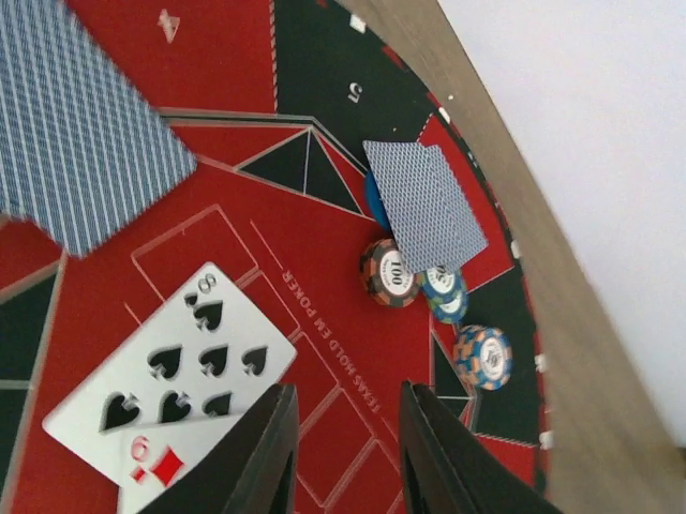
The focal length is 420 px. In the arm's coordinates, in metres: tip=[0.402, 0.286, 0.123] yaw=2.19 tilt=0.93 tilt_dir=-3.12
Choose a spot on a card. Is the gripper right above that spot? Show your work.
Card: at (206, 356)
Going straight down, the gripper lands at: (199, 393)
Offset right in the picture ≈ 0.001 m
Offset up in the picture ≈ 0.015 m
Picture right, in the arm's axes = (cos(yaw), sin(yaw)) = (cos(2.19), sin(2.19)) = (-0.580, 0.814)
Picture up, in the arm's axes = (-sin(yaw), cos(yaw)) = (-0.814, -0.580)
Move = offset right × picture right + offset up × picture up = 0.001 × (-0.580, 0.814) + 0.015 × (-0.814, -0.580) = (-0.013, -0.008) m
Target = tip + move = (0.402, 0.286) + (-0.013, -0.008) = (0.389, 0.278) m
Length of the move = √((-0.013)² + (-0.008)²) = 0.015 m
Lined up (within 0.02 m)? 0.015 < 0.02, so yes
